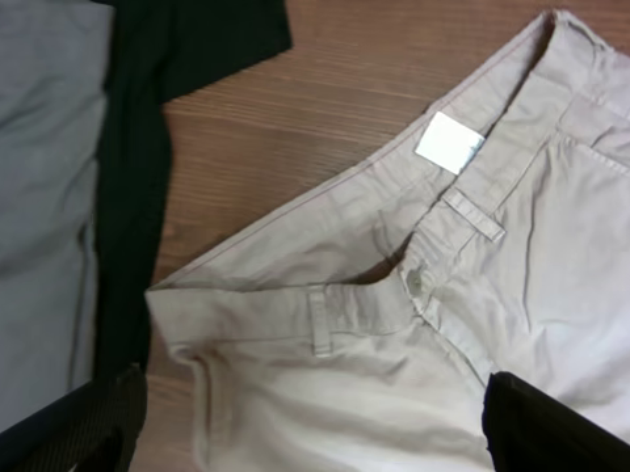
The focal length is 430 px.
Depth estimate for the khaki shorts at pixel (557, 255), please.
Roughly 34.7 centimeters.
What is the lateral distance, with direction, from the gripper tips to the khaki shorts?
Something like 19.6 centimeters right.
Find the depth of the white label.
Close to 34.5 centimeters.
For alignment with the white label, what lateral step should the arm take?
10.9 centimeters right.
